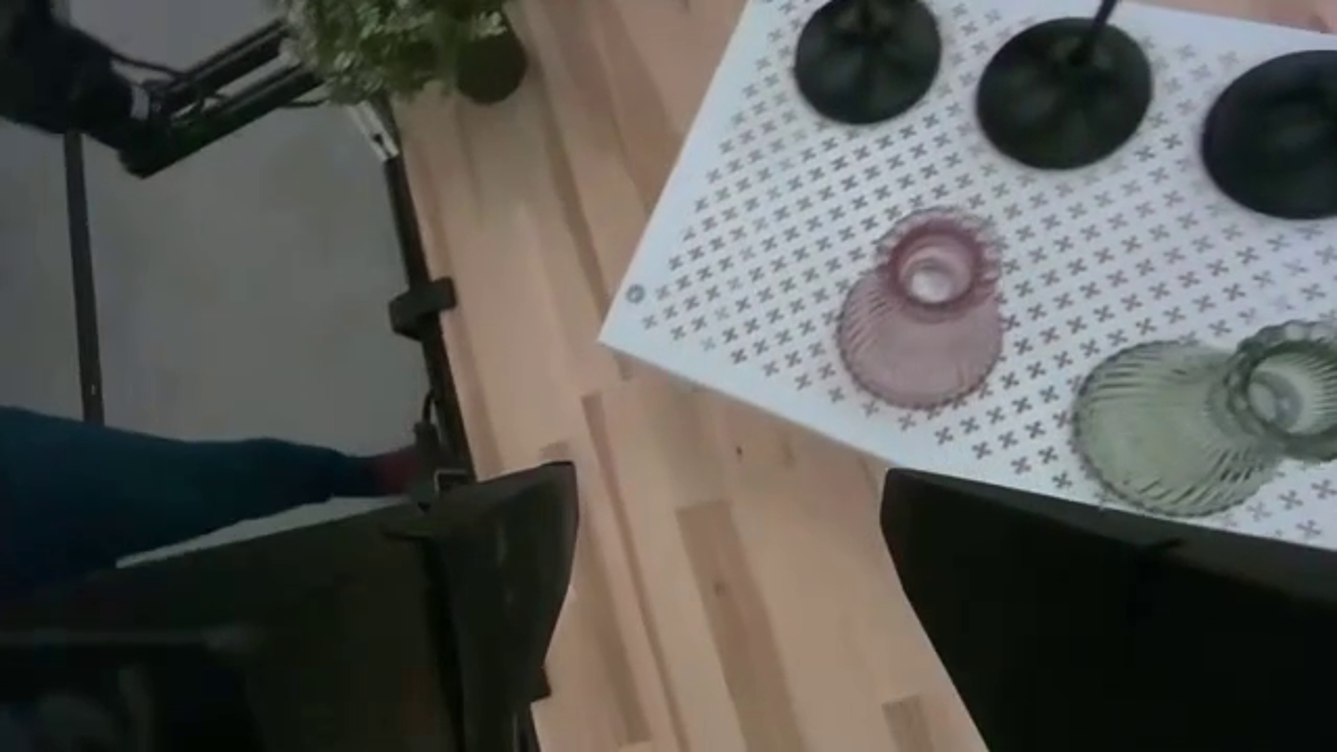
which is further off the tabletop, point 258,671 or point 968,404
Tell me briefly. It's point 258,671.
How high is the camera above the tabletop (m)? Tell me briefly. The camera is at 0.466 m.
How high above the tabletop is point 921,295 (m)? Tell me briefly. Its height is 0.241 m.
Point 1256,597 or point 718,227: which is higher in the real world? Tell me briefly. It's point 1256,597.
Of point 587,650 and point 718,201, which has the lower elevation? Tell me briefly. Point 587,650 is lower.
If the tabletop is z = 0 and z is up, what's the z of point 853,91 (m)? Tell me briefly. Its height is 0.168 m.
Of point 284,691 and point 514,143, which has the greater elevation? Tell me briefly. It's point 284,691.
